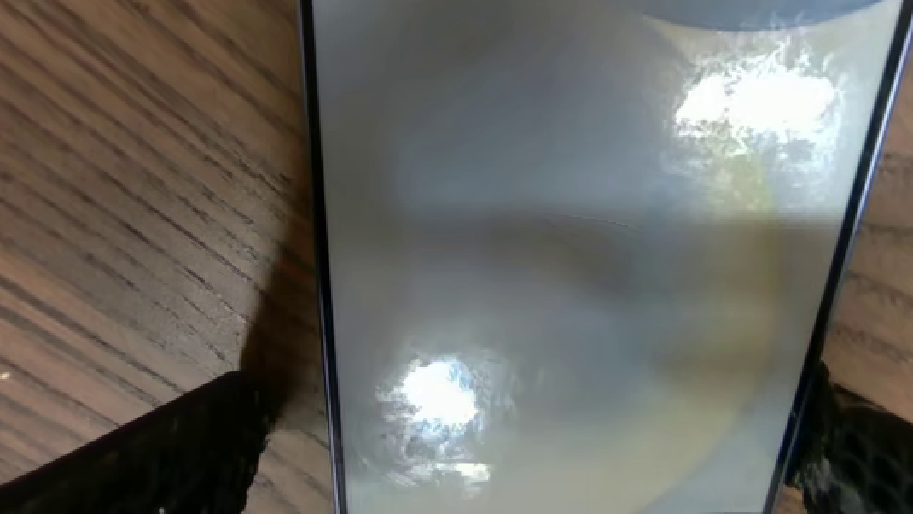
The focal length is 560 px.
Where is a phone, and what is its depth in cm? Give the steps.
Pixel: (601, 190)
Opposite edges: (325, 206), (862, 206)
Size in the image = 862 − 325 = 537 px
Physical size ≈ 8.1 cm
Depth = focal length × physical size / size in the image = 560 × 8.1 / 537 = 8.4 cm
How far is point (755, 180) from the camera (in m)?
0.081
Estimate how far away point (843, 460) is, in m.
0.083
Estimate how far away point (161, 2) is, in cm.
7.5
